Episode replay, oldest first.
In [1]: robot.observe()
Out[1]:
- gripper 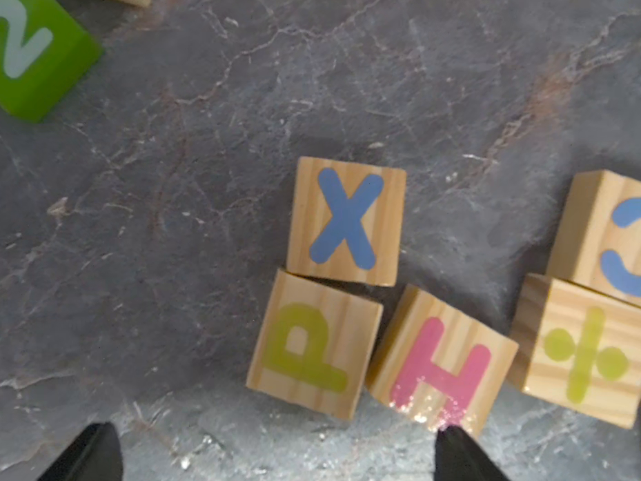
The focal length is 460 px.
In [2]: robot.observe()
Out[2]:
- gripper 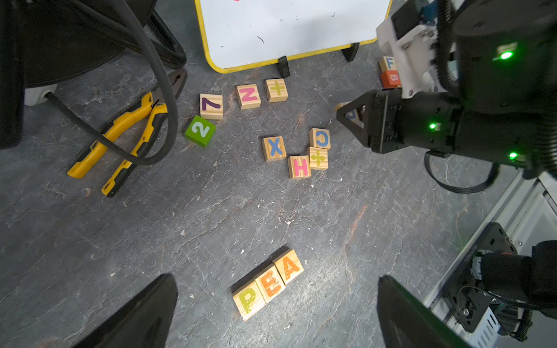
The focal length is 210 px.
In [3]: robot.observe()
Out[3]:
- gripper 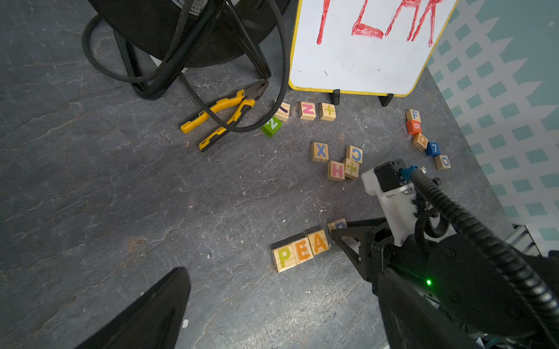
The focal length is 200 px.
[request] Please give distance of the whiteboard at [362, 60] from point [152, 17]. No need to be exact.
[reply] 350 mm
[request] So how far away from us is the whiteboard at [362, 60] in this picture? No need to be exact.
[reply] 386 mm
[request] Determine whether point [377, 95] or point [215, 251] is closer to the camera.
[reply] Point [215, 251]
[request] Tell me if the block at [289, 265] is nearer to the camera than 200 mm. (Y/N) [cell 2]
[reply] N
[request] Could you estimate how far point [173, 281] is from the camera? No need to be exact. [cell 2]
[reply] 96 mm
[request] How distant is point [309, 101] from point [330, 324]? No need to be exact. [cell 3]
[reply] 367 mm
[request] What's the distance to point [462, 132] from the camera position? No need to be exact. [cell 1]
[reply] 141 mm
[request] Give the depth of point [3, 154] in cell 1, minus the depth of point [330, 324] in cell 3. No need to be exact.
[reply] -161 mm
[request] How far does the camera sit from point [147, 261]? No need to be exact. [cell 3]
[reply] 240 mm
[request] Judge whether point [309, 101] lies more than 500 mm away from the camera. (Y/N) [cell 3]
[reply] N
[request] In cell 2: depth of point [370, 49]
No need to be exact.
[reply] 423 mm
